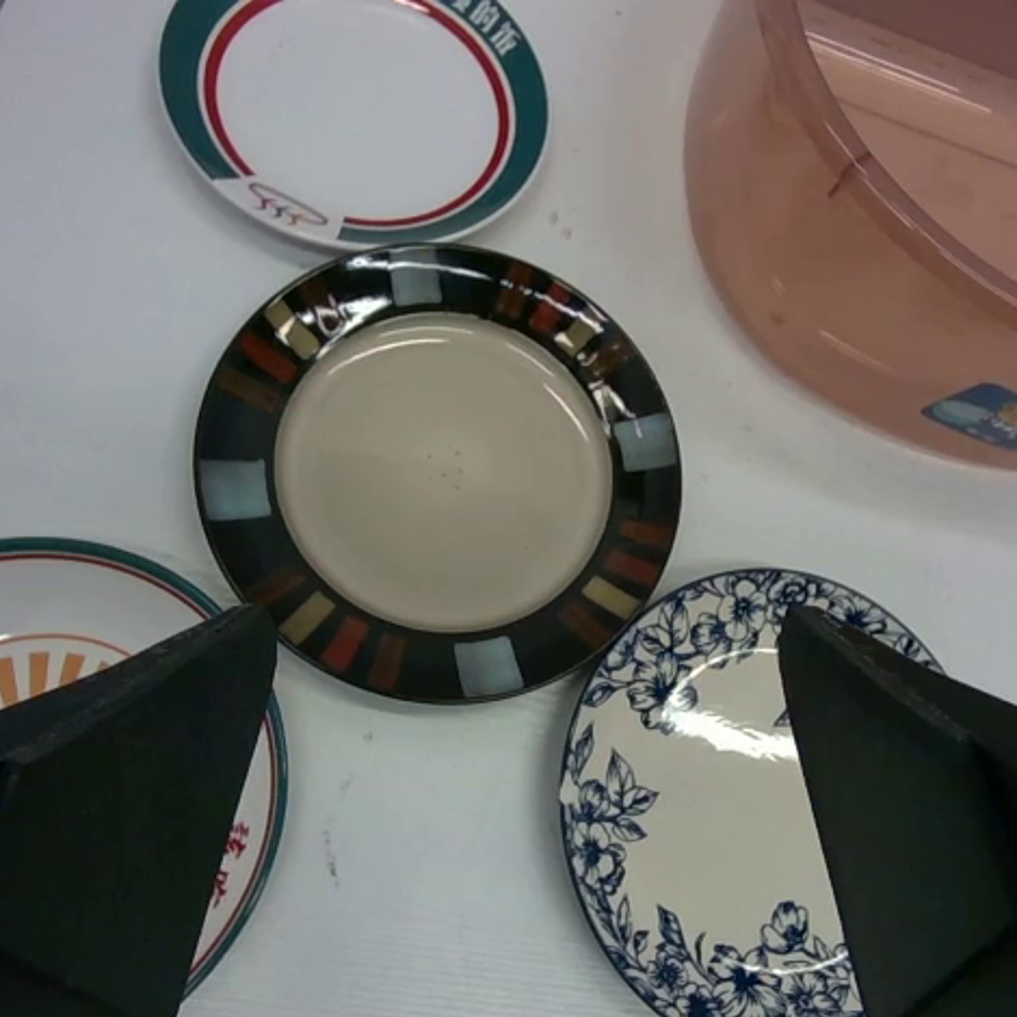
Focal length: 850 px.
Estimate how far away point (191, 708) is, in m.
0.117
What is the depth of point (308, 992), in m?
0.332
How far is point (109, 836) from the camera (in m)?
0.096
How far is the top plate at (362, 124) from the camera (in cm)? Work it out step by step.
Actual span ≈ 19.3 cm
Edge pixels: (172, 124), (546, 124)
Apparent span = 546 − 172 = 374 px
Distance from the camera = focal length × actual span ÷ apparent span = 850 × 19.3 ÷ 374 = 43.9 cm
